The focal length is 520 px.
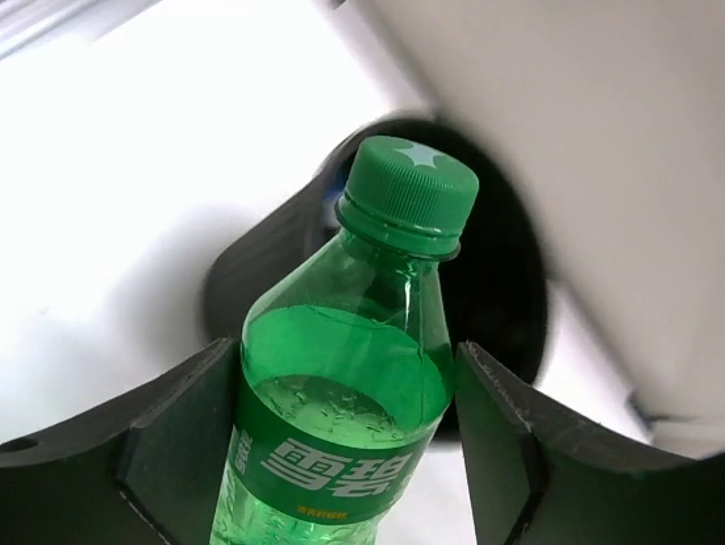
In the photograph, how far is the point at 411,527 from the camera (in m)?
0.635

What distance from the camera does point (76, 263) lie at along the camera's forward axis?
47.2cm

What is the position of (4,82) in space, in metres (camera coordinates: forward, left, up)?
(0.468, 0.322, 0.171)

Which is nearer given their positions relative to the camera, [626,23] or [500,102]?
[626,23]

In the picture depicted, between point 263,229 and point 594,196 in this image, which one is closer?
point 263,229

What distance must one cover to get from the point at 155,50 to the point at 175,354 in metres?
0.321

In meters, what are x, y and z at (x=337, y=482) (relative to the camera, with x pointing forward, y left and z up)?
(0.123, 0.006, -0.051)

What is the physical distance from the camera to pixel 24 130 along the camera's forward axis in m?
0.468

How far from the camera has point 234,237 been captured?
0.568 metres

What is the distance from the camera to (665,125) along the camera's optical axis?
62.0 cm

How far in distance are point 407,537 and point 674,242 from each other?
544mm

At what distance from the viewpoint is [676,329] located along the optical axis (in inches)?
32.78

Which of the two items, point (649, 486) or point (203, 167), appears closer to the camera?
point (649, 486)

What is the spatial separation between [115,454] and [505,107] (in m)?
0.739

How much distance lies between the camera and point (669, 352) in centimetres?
87.9

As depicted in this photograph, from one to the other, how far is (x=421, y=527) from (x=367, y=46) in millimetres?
652

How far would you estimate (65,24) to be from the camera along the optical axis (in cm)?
51.1

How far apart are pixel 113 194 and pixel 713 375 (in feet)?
3.108

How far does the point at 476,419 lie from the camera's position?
3.42 inches

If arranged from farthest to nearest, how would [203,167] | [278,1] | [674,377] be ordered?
[674,377] → [278,1] → [203,167]

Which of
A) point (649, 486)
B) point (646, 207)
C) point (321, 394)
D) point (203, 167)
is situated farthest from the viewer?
point (646, 207)

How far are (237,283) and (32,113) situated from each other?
261 millimetres

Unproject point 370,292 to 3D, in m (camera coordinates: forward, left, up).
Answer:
(0.127, -0.002, -0.005)
